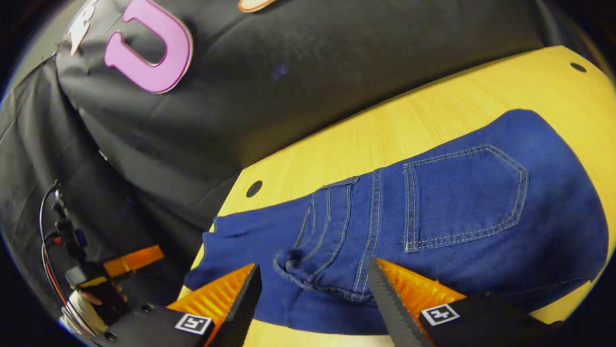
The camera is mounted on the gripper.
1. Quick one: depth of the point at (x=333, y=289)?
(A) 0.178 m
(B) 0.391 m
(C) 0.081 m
A
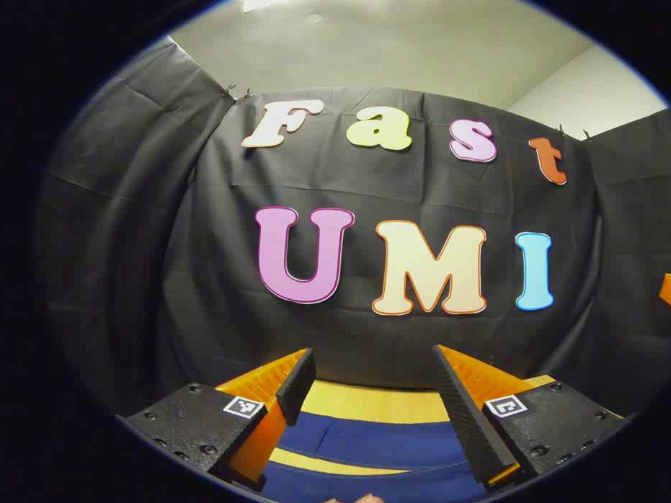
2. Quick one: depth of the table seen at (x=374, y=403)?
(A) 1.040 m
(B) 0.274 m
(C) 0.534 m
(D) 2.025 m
C
